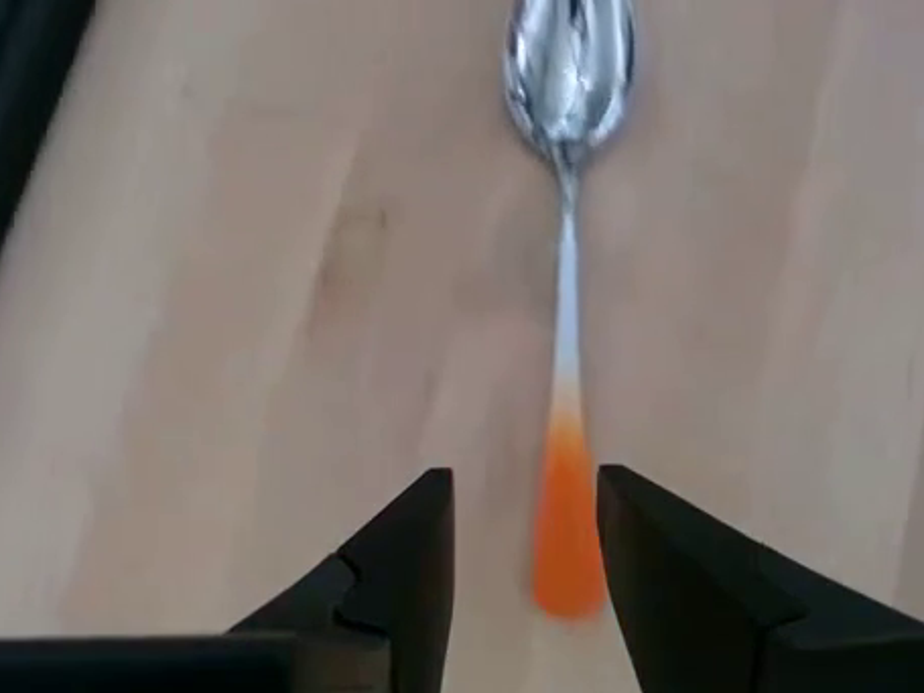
the silver spoon near [567, 61] depth along approach from the jaw tips: 0.138 m
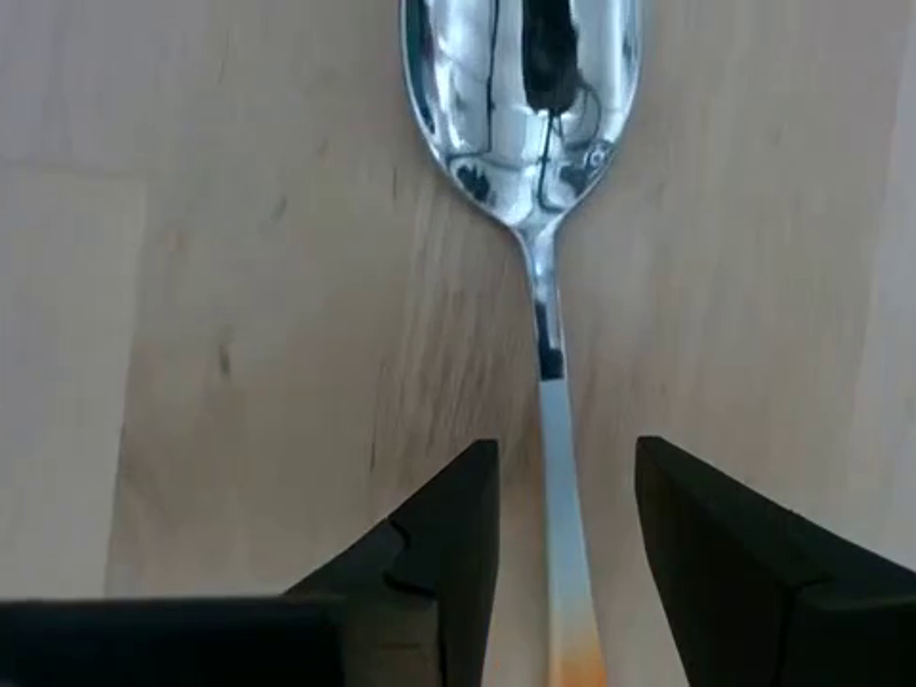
the silver spoon near [523, 65] depth along approach from the jaw tips: 0.024 m
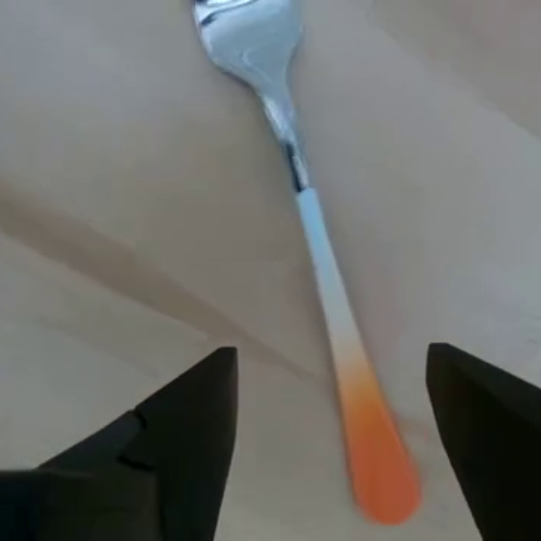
the fork near [251, 29] depth along approach from the jaw tips: 0.039 m
